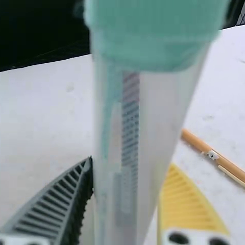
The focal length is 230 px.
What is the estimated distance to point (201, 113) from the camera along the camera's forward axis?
1.210 feet

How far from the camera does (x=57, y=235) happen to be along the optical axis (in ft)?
0.25

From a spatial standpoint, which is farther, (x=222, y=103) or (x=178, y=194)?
(x=222, y=103)

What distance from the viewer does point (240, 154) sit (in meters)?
0.31

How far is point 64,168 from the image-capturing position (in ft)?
0.92

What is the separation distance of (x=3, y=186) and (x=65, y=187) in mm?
201

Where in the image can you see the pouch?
[148, 102]

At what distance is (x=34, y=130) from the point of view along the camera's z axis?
0.33 metres

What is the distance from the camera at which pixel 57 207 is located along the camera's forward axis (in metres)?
0.09

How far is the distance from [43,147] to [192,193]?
0.810ft

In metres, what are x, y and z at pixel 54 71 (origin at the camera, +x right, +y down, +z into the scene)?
(-0.138, -0.103, 0.456)

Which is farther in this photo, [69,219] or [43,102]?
[43,102]

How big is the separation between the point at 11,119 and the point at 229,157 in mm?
315

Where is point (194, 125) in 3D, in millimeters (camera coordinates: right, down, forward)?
(105, 3, 348)

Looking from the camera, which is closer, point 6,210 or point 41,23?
point 6,210

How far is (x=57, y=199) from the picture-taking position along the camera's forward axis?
0.09m

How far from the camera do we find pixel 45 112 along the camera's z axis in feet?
1.19

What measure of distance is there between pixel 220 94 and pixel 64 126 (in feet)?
0.88
